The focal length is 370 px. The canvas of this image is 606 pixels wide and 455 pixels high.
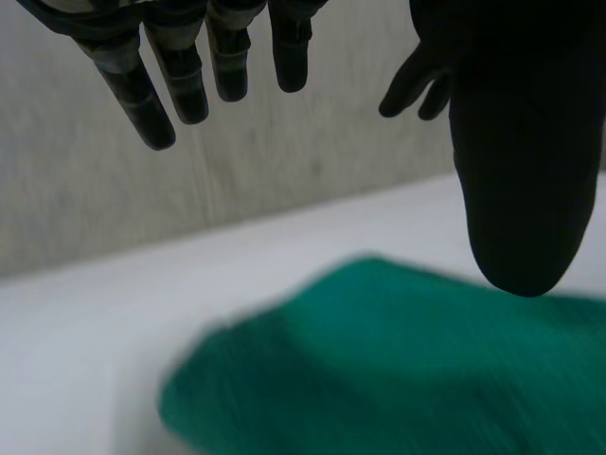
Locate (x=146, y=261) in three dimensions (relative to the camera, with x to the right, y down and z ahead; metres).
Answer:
(-0.235, 0.045, 0.553)

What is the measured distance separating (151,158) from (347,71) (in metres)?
0.39

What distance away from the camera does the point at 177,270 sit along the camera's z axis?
1.672 ft

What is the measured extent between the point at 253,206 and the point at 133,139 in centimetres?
22.0

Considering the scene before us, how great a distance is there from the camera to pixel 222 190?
25.26 inches

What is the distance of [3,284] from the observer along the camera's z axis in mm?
525

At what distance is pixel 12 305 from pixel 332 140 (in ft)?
1.82

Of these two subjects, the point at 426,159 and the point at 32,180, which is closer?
the point at 32,180

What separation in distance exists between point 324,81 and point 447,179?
1.136ft

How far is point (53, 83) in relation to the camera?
20.18 inches

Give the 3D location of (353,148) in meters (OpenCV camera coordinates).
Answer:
(0.098, -0.162, 0.732)

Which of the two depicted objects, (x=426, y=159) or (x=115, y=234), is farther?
(x=426, y=159)

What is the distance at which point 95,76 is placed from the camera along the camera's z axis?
0.53 m

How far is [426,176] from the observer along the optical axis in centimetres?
82.5

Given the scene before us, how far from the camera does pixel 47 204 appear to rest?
1.763ft

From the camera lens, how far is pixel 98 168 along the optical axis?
0.56 metres

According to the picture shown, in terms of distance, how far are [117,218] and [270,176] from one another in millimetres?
261

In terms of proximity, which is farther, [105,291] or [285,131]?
[285,131]

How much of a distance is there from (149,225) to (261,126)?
25.2 cm

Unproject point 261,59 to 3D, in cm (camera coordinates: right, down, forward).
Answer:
(-7.1, -28.9, 62.5)

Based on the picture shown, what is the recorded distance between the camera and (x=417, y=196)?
721mm
